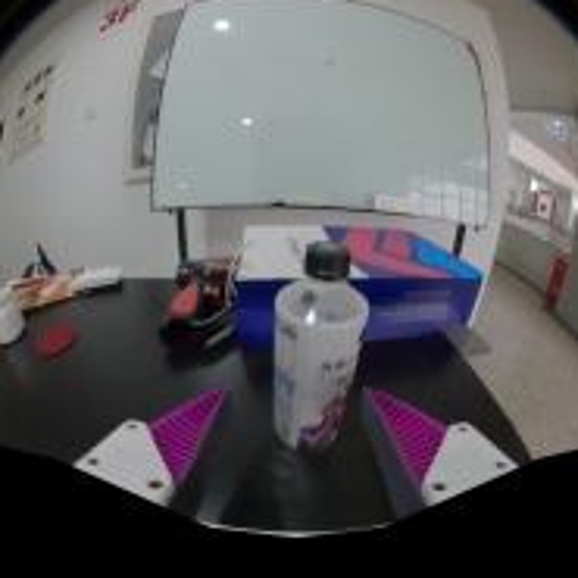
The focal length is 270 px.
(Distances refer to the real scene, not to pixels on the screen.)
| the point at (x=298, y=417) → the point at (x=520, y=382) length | 6.3 ft. |
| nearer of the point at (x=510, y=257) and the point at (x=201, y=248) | The point at (x=201, y=248). |
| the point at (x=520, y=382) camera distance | 4.0 ft. |
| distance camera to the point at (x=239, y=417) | 0.9 ft. |
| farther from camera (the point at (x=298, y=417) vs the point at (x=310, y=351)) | The point at (x=298, y=417). |
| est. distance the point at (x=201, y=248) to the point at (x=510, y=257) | 16.6 ft. |
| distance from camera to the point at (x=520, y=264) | 11.3 ft. |
